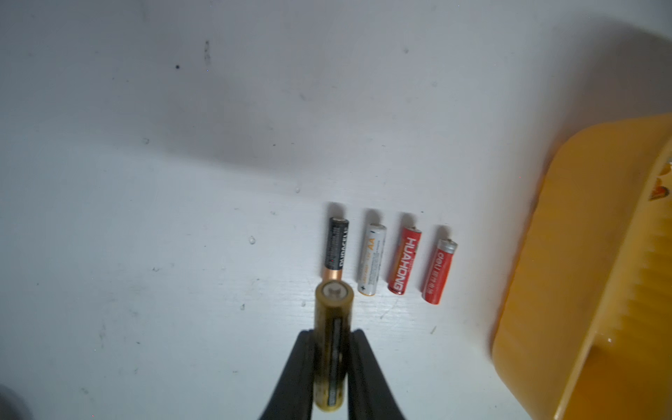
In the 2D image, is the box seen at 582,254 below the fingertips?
no

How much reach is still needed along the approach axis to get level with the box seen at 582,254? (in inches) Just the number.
2.5

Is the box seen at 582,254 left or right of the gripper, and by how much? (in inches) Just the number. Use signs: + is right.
6.5

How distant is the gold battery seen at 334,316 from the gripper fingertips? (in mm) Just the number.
24

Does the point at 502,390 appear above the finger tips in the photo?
no

